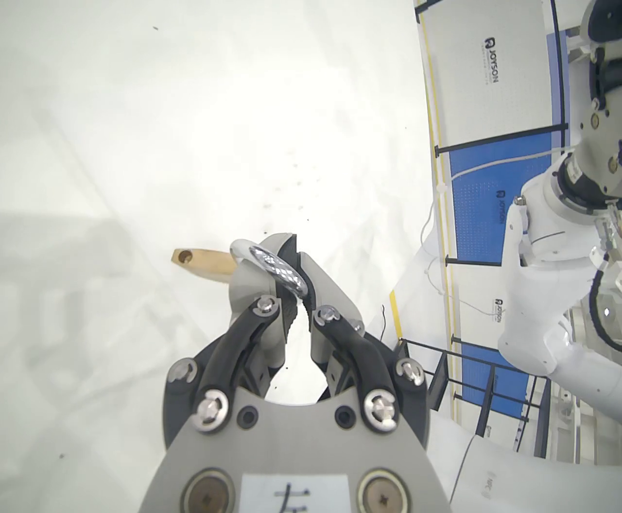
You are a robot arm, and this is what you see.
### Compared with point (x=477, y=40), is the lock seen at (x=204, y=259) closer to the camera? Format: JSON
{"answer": true}

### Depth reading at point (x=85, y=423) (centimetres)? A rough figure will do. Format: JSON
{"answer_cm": 13}

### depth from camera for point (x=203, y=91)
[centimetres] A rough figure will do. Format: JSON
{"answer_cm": 17}

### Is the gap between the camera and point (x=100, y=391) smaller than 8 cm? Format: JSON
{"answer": false}

